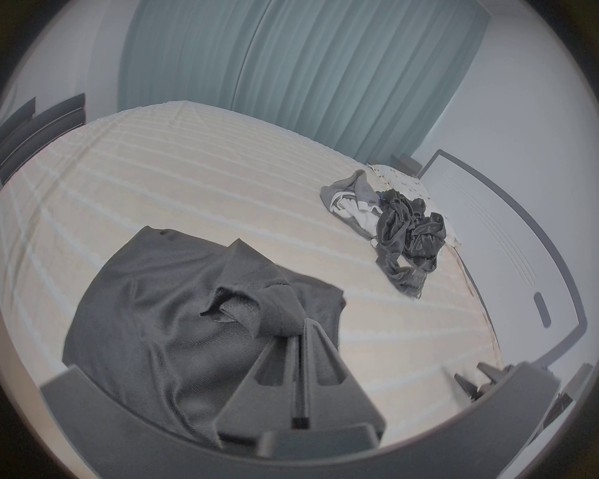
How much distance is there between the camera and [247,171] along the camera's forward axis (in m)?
0.396

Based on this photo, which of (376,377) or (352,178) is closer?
(376,377)

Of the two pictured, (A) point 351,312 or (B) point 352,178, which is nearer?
(A) point 351,312

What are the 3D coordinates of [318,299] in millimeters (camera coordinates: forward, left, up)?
(218, -28, -85)

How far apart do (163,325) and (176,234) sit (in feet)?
0.401

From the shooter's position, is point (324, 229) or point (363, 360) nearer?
point (363, 360)

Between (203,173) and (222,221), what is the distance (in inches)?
6.48

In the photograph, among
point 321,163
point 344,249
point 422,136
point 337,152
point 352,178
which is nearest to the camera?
point 344,249

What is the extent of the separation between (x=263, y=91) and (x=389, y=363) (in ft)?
5.469

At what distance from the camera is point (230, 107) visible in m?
1.092

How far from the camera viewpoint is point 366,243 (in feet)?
1.251

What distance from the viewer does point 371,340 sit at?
0.704ft

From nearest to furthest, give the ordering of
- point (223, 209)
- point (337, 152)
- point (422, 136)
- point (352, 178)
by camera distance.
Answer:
1. point (223, 209)
2. point (352, 178)
3. point (337, 152)
4. point (422, 136)

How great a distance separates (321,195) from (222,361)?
16.68 inches

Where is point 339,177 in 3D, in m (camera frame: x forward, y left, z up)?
(0.634, -0.171, 0.253)

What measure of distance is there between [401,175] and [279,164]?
93.7cm

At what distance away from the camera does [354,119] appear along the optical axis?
1.126 metres

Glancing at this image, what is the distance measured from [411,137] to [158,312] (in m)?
1.895

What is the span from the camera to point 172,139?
0.378 meters

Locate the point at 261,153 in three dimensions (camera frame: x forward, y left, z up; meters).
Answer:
(0.509, 0.126, 0.292)

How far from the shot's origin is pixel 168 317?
129mm

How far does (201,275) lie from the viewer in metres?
0.166

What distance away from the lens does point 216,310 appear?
0.144 metres
